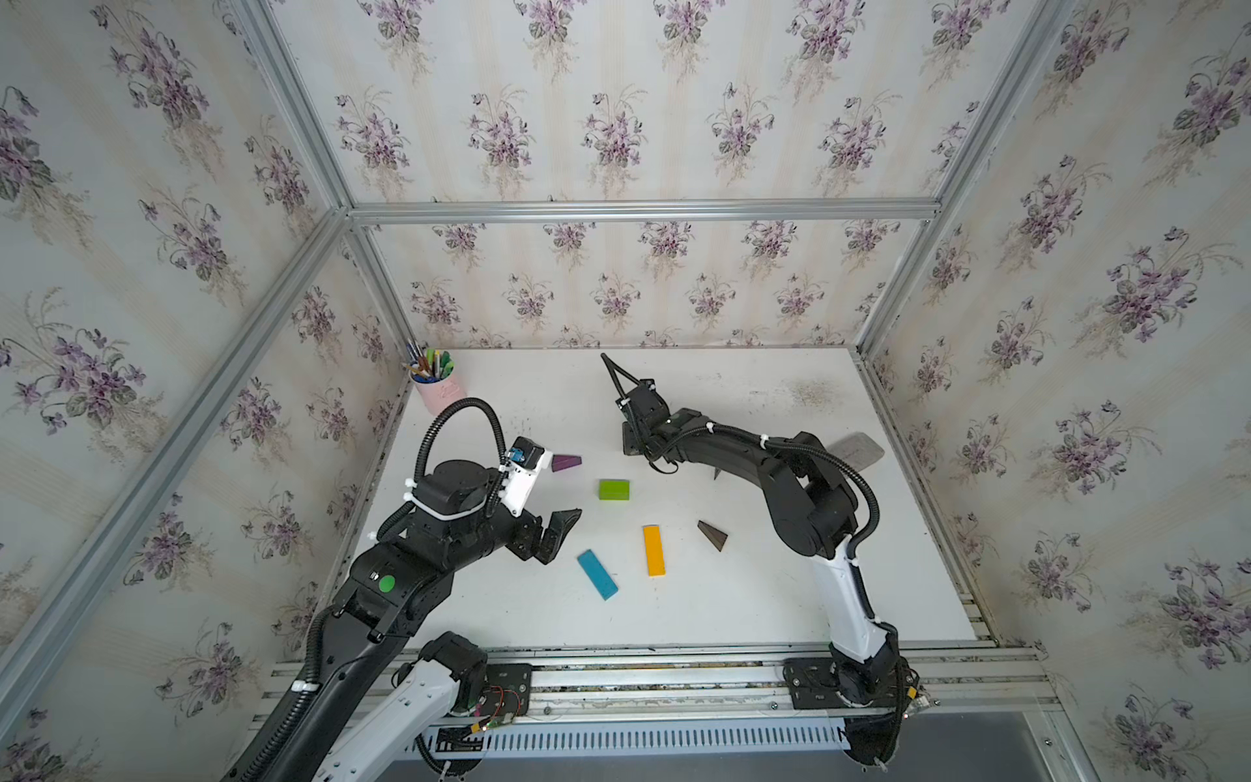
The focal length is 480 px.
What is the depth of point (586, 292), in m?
1.144
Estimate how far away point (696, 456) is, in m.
0.700
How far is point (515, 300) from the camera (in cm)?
115.7
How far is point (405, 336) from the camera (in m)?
1.183
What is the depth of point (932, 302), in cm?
103.2
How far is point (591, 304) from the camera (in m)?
1.167
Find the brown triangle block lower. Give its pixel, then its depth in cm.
(718, 538), 88.2 cm
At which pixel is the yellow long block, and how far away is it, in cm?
(651, 534), 90.7 cm
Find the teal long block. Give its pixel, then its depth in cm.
(588, 559), 87.1 cm
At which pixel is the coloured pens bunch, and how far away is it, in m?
(425, 365), 1.041 m
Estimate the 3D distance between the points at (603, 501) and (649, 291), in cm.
50.9
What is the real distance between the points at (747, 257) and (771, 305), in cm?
15.4
